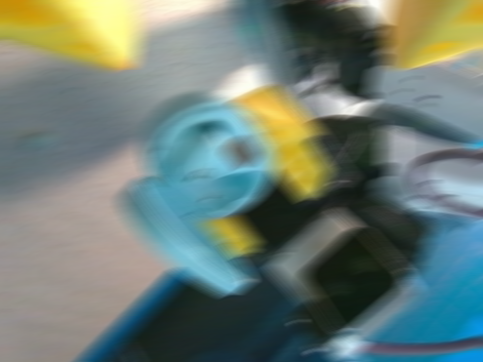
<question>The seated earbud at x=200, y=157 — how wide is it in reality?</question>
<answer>1.4 centimetres or so.</answer>
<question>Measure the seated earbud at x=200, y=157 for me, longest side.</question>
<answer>It's 2.2 centimetres long.</answer>
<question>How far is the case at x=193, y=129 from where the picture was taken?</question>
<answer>About 13.2 centimetres.</answer>
